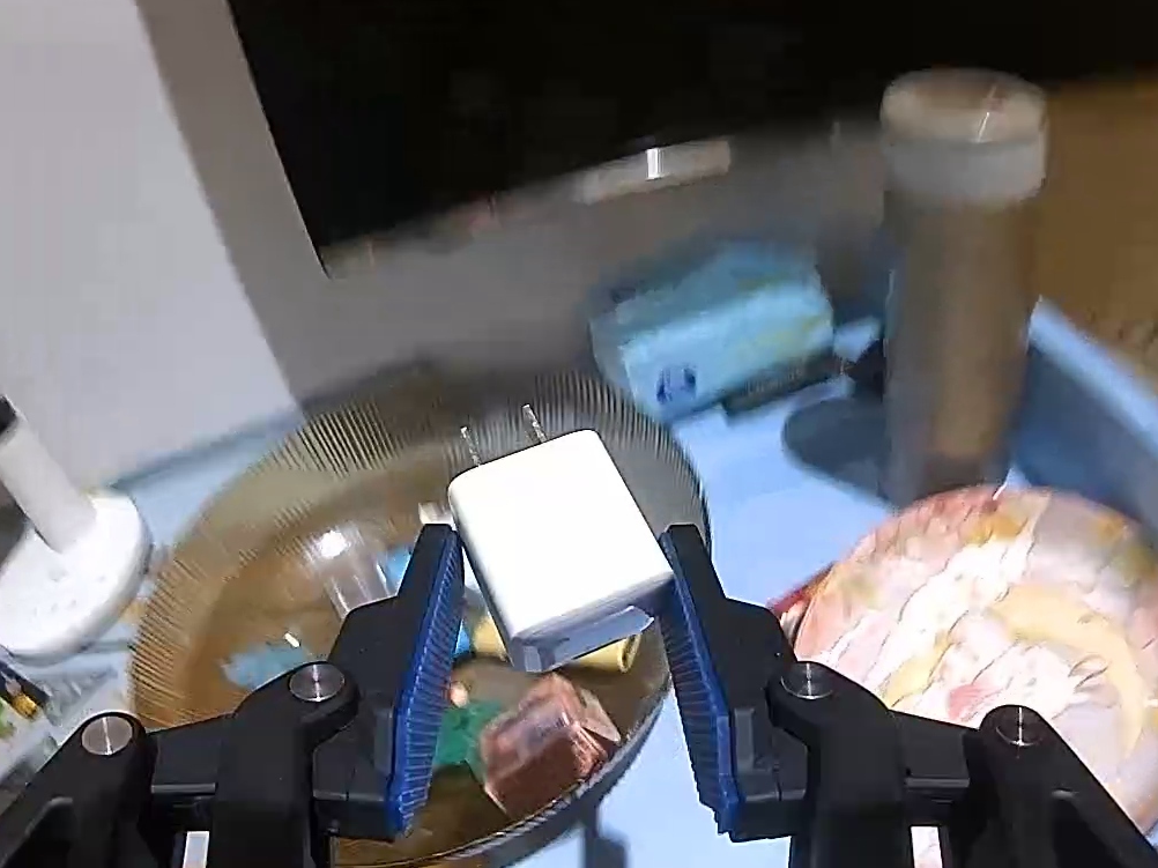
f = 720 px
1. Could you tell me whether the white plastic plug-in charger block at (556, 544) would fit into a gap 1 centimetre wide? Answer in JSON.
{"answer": false}
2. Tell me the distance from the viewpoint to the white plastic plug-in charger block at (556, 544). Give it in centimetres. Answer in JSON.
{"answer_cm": 11.0}
